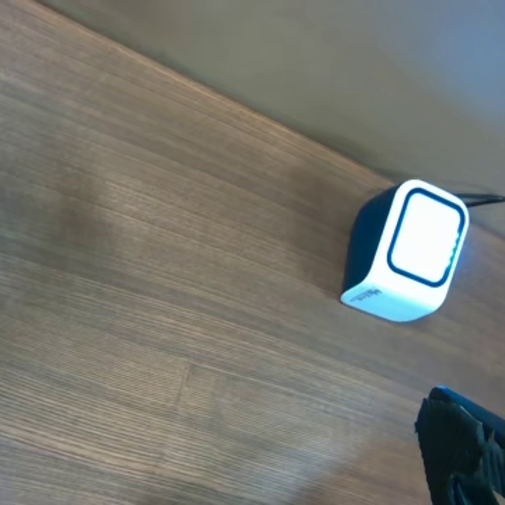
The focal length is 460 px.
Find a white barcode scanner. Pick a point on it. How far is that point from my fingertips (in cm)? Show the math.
Where the fingertips would meet: at (192, 415), depth ≈ 9.5 cm
White barcode scanner: at (411, 225), depth ≈ 42.7 cm
Forward = object depth − fingertip depth = 42.7 − 9.5 = 33.2 cm
Right of the fingertips ≈ 20.3 cm
Down from the fingertips ≈ -6.1 cm
Straight-line distance = √(forward² + right² + down²) = √(33.2² + 20.3² + (-6.1)²) = 39.4 cm
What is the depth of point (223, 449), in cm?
39.1
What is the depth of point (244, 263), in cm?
44.9
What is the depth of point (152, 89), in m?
0.472
